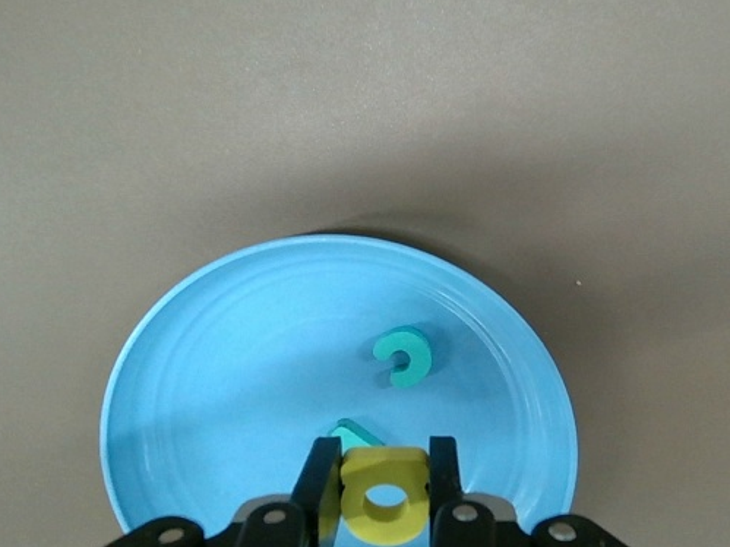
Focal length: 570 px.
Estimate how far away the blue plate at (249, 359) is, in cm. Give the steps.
Physical size ≈ 17.9 cm
Opposite edges: (107, 388), (559, 377)
Size in pixels = √((559 - 107)² + (388 - 377)²) = 452 px
Distance from the camera = focal length · physical size / size in pixels = 570 · 17.9 / 452 = 22.6 cm
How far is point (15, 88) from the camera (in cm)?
22.2
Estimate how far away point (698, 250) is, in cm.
23.6
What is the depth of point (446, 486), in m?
0.13
